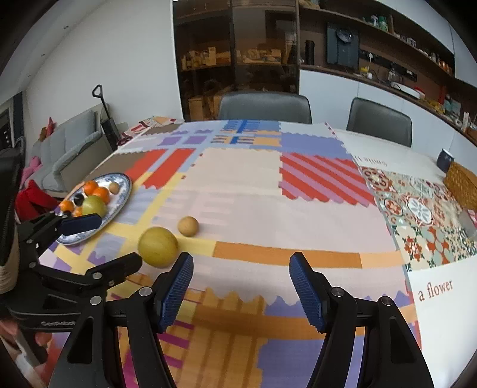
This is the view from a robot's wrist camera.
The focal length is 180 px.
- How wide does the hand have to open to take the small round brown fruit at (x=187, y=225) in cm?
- 2.8 centimetres.
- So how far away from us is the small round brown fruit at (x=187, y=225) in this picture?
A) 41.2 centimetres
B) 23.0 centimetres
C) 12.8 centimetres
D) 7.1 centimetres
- B
